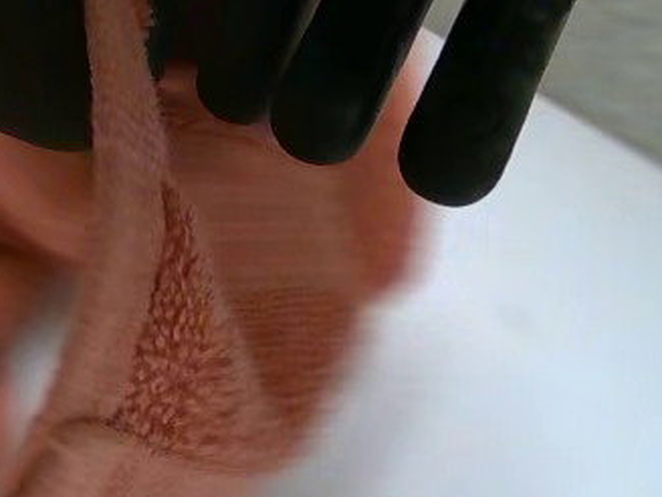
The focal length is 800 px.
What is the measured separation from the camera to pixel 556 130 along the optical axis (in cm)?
61.7

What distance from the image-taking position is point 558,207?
53.0 centimetres

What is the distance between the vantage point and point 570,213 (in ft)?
1.741

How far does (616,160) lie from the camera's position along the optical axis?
62.0 cm

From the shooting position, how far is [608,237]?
534 millimetres

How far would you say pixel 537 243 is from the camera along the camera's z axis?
48.8 centimetres

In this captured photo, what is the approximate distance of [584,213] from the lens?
541 millimetres

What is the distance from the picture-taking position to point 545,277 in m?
0.466

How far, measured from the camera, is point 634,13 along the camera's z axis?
0.633 metres
